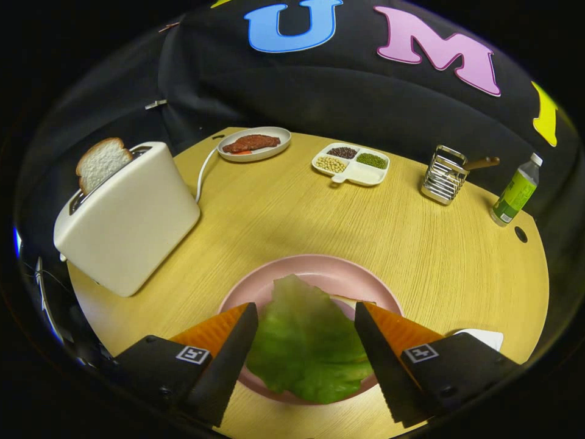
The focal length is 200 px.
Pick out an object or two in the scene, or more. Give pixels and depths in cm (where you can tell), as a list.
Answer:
- pink plate (323, 269): 23.1 cm
- white toaster (128, 219)
- metal rack (446, 175): 28.8 cm
- green lettuce leaf (304, 341)
- green bottle (517, 190)

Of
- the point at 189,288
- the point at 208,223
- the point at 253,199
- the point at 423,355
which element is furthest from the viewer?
the point at 253,199

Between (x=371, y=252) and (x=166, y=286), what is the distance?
306 mm

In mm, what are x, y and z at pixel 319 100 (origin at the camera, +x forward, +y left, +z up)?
(498, -69, 411)

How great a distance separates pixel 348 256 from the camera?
10.32 inches

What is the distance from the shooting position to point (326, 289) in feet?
0.710

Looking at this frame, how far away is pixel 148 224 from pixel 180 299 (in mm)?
123

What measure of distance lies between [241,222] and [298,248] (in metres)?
0.108

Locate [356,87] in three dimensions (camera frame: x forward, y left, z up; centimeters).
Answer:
(41.2, -16.3, 42.0)

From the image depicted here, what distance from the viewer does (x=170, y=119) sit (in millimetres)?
703

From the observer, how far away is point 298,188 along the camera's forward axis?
1.224 feet

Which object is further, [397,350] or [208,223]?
[208,223]

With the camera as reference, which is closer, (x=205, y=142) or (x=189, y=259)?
(x=189, y=259)

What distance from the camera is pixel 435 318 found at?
0.584 feet

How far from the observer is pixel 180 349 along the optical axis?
0.207ft

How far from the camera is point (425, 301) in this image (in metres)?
0.200

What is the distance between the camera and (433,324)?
0.566 ft

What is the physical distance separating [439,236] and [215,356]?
352 millimetres
